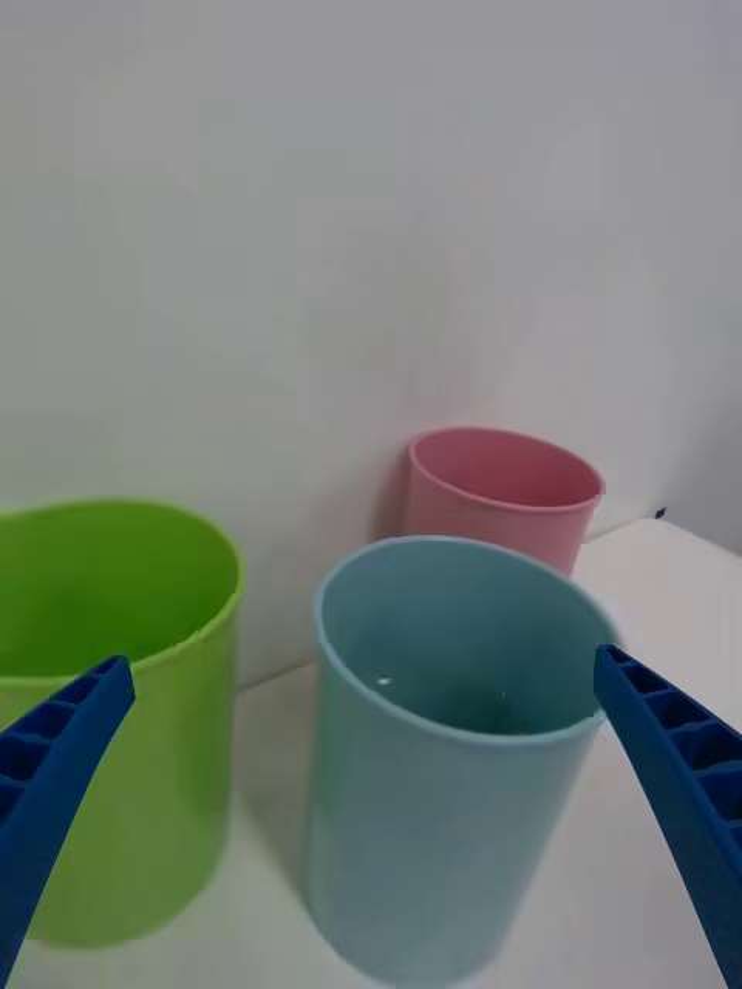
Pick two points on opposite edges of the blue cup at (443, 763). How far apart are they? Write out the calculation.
True span ≈ 13.4 cm
Edges: (313, 757), (578, 771)
Apparent span = sqrt((578 - 313)^2 + (771 - 757)^2) = 265 px
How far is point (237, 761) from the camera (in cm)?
49.0
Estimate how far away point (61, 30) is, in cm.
28.5
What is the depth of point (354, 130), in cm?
38.9
